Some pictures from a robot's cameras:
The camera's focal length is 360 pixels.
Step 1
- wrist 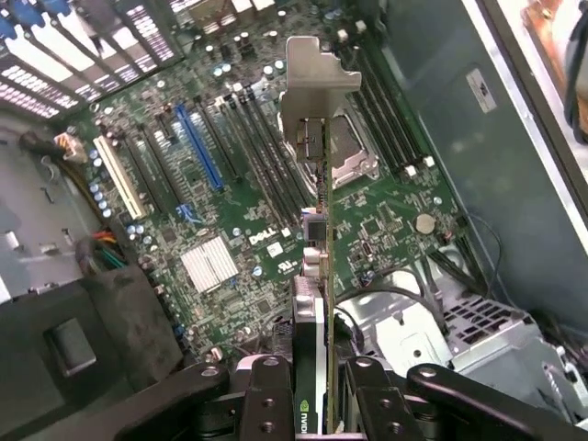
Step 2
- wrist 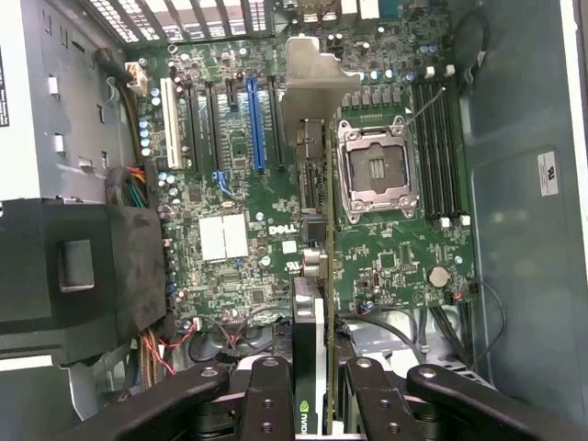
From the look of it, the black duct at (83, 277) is 23 centimeters from the camera.
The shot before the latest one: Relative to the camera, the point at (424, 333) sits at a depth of 28 centimeters.
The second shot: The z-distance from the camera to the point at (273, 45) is 36 centimeters.
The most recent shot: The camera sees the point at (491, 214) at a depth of 33 centimeters.
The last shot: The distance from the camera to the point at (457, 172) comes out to 36 centimeters.
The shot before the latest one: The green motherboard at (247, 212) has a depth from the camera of 36 centimeters.
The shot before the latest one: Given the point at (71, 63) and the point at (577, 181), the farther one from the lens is the point at (71, 63).
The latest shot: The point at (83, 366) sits 24 centimeters from the camera.
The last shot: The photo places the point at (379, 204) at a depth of 36 centimeters.
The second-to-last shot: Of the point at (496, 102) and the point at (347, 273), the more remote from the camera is the point at (347, 273).
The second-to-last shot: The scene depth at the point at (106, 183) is 36 centimeters.
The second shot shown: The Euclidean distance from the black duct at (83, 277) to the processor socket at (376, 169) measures 27 centimeters.
